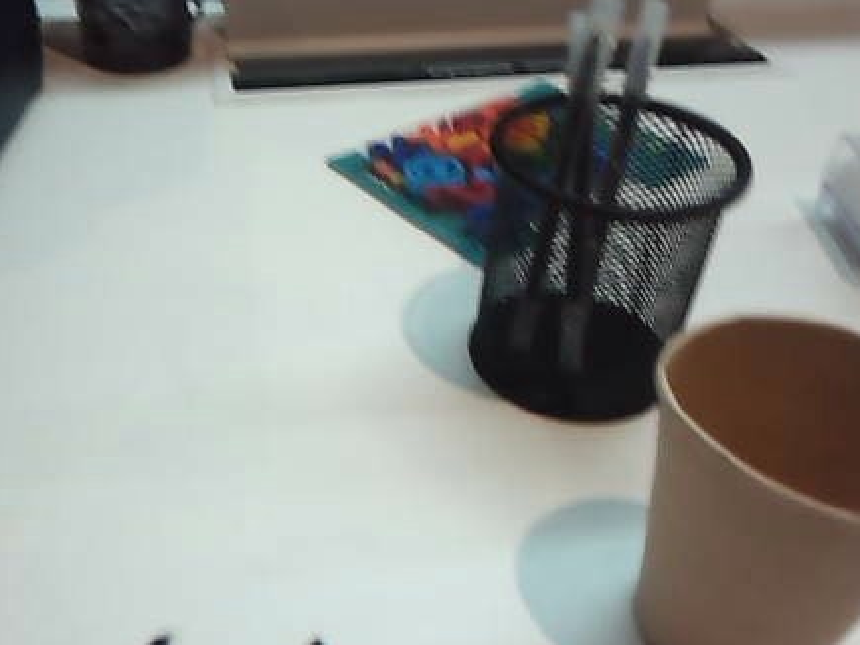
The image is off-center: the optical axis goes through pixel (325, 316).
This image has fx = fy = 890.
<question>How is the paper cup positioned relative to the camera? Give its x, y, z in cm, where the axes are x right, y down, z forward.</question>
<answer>14.1, 4.1, 26.9</answer>
